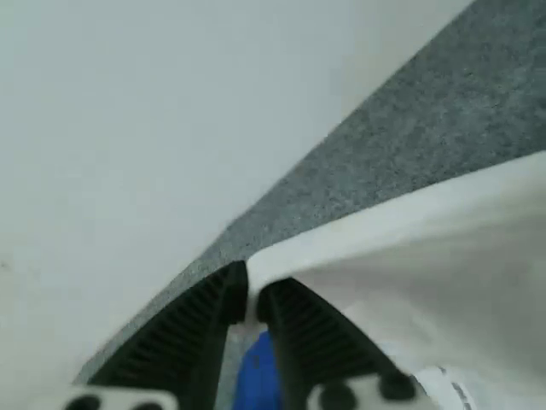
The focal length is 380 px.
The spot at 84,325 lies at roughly 54.3 centimeters from the camera.
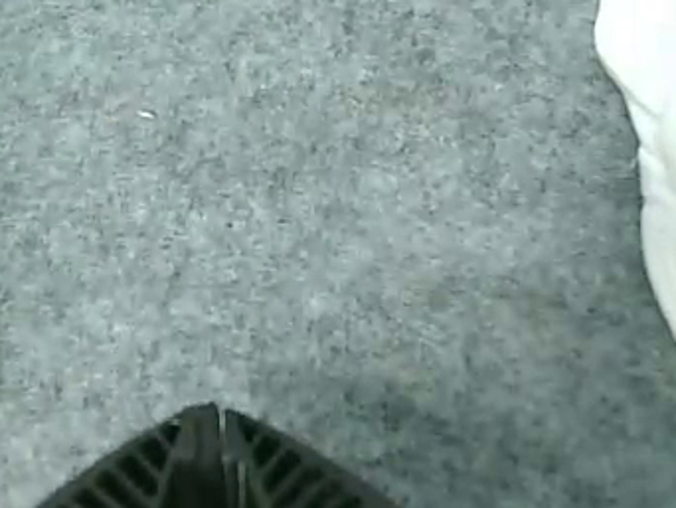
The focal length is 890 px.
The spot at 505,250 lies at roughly 17.3 centimeters from the camera.
